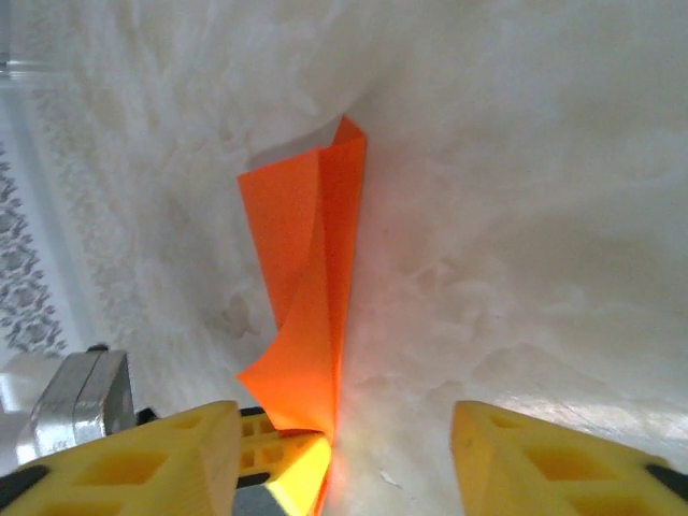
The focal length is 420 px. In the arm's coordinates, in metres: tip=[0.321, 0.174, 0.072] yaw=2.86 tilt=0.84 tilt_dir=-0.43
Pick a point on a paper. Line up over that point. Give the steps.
Paper: pixel (306, 280)
Where the gripper would land: (491, 331)
Gap right in the picture ~ -0.080 m
Gap up in the picture ~ -0.003 m
Picture right, in the arm's axes = (cos(yaw), sin(yaw)) = (cos(2.86), sin(2.86)) = (-0.961, 0.278)
Picture up, in the arm's axes = (-sin(yaw), cos(yaw)) = (-0.278, -0.961)
Move = gap right * picture right + gap up * picture up = -0.080 * (-0.961, 0.278) + (-0.003) * (-0.278, -0.961) = (0.078, -0.019) m
New position = tip + move = (0.321, 0.174) + (0.078, -0.019) = (0.399, 0.155) m
Length of the move = sqrt(0.078**2 + (-0.019)**2) = 0.080 m
Lined up already (within 0.02 m)? 0.080 >= 0.02, so no
